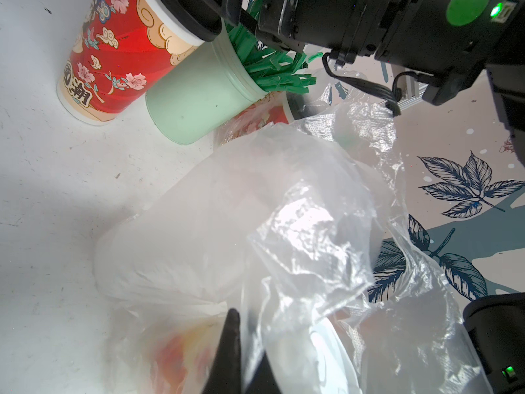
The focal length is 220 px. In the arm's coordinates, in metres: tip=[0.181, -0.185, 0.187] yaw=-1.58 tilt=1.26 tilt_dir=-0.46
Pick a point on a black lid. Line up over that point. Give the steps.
Black lid: at (198, 18)
Spot straight below the gripper: (68, 329)
Offset right in the picture ≈ -0.046 m (measured in the arm's xy plane; from this camera angle, the point appears right of the landing spot)
Offset up in the picture ≈ 0.173 m
Picture right, in the arm's axes = (cos(yaw), sin(yaw)) = (cos(-1.58), sin(-1.58)) = (-0.009, -1.000)
Picture up, in the arm's axes = (-sin(yaw), cos(yaw)) = (1.000, -0.009)
Move = offset right × picture right + offset up × picture up = -0.046 × (-0.009, -1.000) + 0.173 × (1.000, -0.009) = (0.173, 0.044) m
New position = tip + move = (0.181, -0.185) + (0.173, 0.044) = (0.354, -0.141) m
Distance to move = √(0.173² + 0.044²) = 0.179 m
Lined up before the move (within 0.02 m)? 0.179 ≥ 0.02, so no
